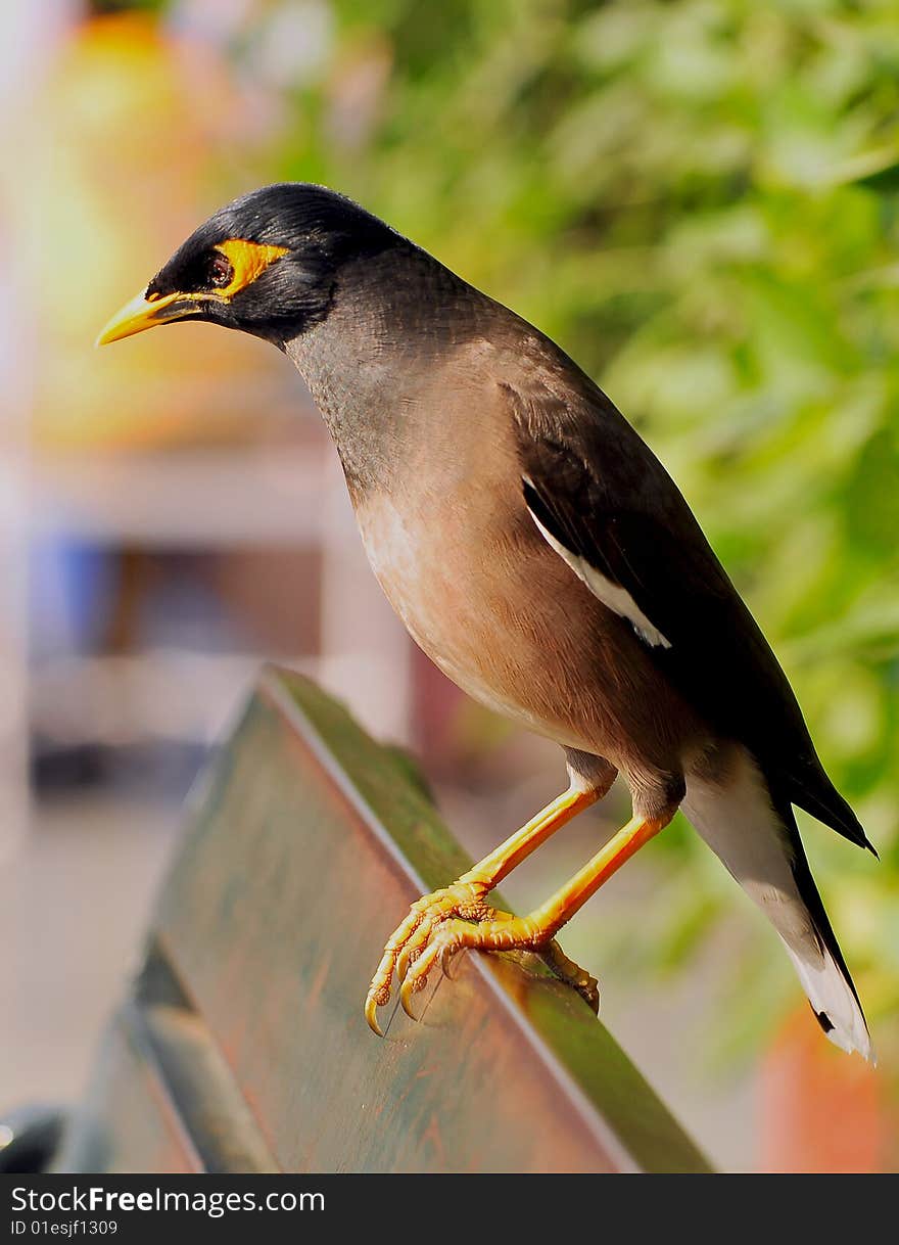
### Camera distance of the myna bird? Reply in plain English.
Relative to the camera, the myna bird sits at a depth of 53.1 cm.

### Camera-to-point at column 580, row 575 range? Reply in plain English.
From where the picture was taken, the point at column 580, row 575 is about 53.5 cm away.

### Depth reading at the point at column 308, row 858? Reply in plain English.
Along the camera's viewing axis, the point at column 308, row 858 is 53.9 cm out.

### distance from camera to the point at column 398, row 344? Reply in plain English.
The range from the camera to the point at column 398, row 344 is 54.2 cm.

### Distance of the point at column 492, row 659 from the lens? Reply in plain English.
In this image, the depth of the point at column 492, row 659 is roughly 53.0 cm.

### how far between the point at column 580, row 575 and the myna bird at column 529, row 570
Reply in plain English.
The direct distance between the point at column 580, row 575 and the myna bird at column 529, row 570 works out to 1.1 cm.

